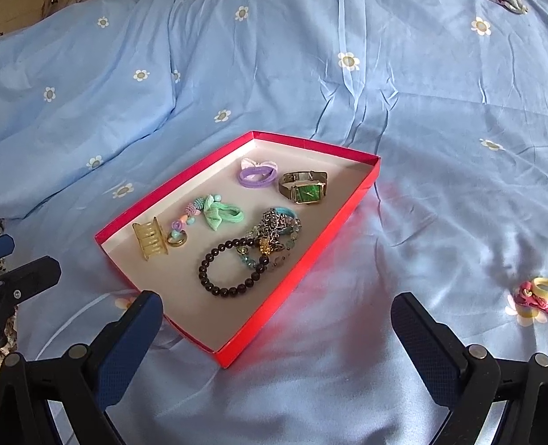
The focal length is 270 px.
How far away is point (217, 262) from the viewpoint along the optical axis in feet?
0.822

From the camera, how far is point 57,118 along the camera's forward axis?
516 mm

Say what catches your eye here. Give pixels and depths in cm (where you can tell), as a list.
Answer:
- dark bead bracelet [231,269]
- red tray [340,215]: 24.8 cm
- purple hair tie [255,175]
- green-faced watch [305,188]: 29.2 cm

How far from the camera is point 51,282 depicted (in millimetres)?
123

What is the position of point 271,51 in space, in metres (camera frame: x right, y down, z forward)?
(-0.006, -0.401, 0.554)

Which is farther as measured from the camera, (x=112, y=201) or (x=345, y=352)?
(x=112, y=201)

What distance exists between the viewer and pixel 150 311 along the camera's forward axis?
0.092 m

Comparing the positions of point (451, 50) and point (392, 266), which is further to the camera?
point (451, 50)

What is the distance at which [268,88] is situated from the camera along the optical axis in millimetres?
575

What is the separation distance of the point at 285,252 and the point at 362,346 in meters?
0.114

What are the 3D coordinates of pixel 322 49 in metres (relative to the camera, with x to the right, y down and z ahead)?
(0.102, -0.365, 0.489)

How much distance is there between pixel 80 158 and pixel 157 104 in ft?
0.933

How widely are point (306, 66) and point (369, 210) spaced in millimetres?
406

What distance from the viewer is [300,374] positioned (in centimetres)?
15.1

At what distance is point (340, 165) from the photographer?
351 mm

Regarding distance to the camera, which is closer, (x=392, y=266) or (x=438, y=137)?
(x=392, y=266)

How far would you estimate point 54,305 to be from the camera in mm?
185

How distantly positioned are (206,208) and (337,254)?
151mm
